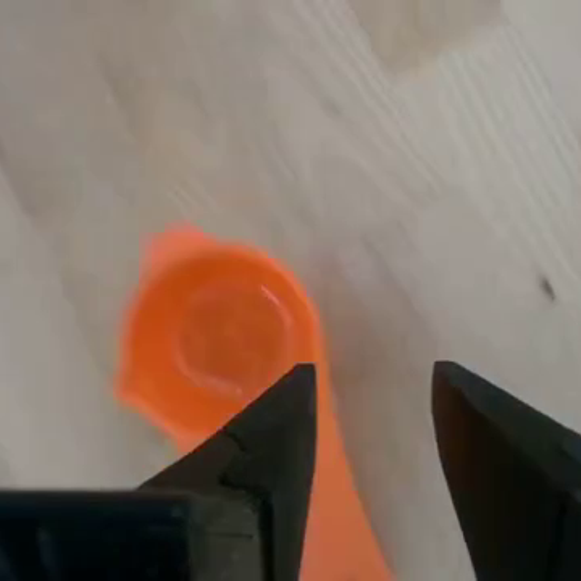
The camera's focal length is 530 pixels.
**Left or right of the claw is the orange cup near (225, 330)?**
Left.

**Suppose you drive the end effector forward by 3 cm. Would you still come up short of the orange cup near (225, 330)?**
Yes.

